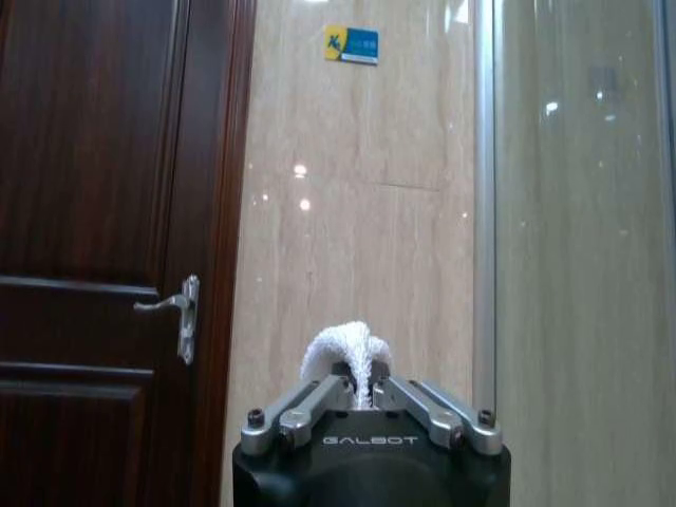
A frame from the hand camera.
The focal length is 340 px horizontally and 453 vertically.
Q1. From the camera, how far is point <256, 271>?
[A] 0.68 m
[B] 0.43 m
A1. [A] 0.68 m

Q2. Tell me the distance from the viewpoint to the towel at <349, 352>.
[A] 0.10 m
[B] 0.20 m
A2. [B] 0.20 m

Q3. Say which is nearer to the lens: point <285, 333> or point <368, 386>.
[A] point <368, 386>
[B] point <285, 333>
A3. [A] point <368, 386>

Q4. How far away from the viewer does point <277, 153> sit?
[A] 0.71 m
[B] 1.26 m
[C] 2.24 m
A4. [A] 0.71 m

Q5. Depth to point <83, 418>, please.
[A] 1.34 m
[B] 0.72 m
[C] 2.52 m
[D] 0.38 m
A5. [B] 0.72 m

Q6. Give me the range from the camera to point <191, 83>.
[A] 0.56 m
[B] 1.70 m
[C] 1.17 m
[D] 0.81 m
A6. [D] 0.81 m

